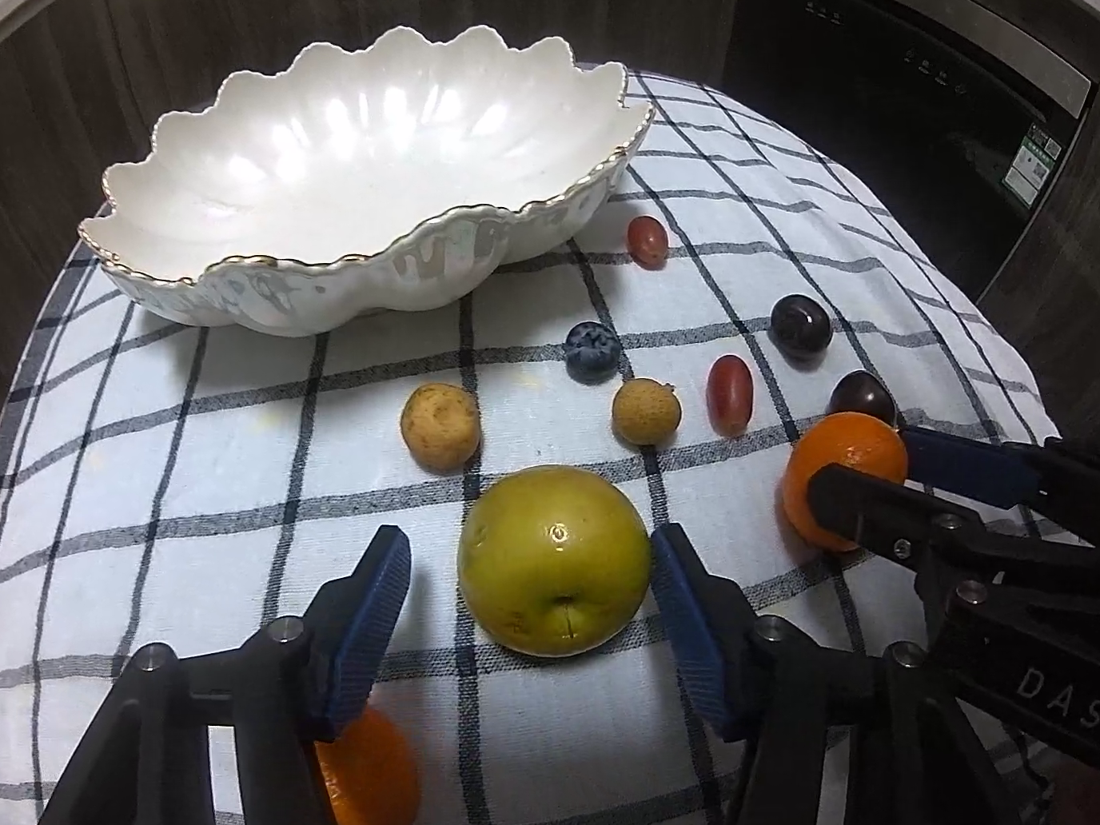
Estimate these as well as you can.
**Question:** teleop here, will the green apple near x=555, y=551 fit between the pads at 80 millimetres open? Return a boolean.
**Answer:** True

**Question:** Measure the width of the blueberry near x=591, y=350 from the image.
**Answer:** 21 millimetres.

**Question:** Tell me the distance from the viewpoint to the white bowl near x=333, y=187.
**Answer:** 248 millimetres.

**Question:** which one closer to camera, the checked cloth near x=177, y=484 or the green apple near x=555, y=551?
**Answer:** The green apple.

